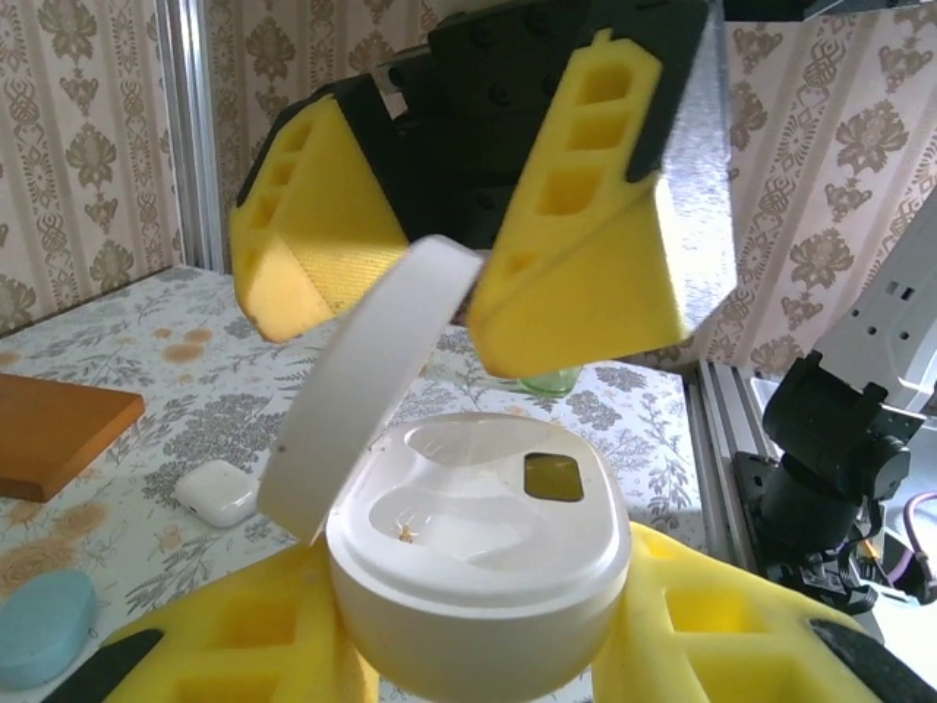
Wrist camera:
**Question:** How much jaw opening does the lid at (362, 374) require?
**Answer:** 1.1 cm

**Question:** What's the z-distance of the white charging case at (479, 533) from the camera?
[a] 14.6 cm
[b] 3.3 cm
[c] 6.9 cm
[d] 30.7 cm
**Answer:** [c] 6.9 cm

**Question:** Tell me the distance from the viewpoint to the lid at (362, 374).
[a] 3.3 cm
[b] 6.8 cm
**Answer:** [b] 6.8 cm

**Question:** Please tell me how long the lid at (362, 374) is.
[a] 4.4 cm
[b] 8.4 cm
**Answer:** [a] 4.4 cm

